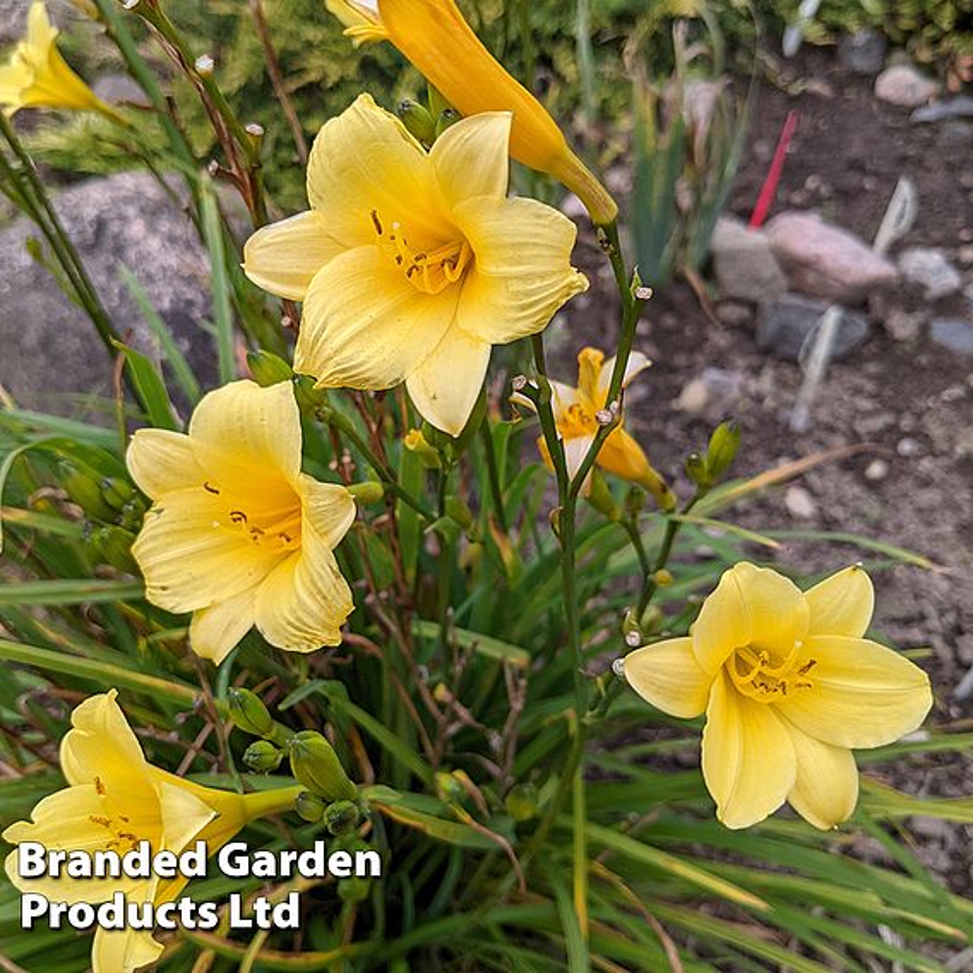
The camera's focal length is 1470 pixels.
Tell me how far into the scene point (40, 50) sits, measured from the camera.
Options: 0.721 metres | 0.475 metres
0.475 metres

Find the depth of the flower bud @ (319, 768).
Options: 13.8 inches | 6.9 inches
13.8 inches

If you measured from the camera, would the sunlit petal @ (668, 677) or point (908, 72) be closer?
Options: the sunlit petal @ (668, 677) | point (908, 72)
the sunlit petal @ (668, 677)

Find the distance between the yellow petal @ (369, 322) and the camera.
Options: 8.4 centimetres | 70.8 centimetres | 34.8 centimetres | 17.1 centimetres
34.8 centimetres

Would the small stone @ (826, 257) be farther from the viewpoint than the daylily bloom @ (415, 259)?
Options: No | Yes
Yes

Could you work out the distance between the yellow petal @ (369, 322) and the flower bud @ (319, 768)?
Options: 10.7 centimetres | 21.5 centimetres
10.7 centimetres

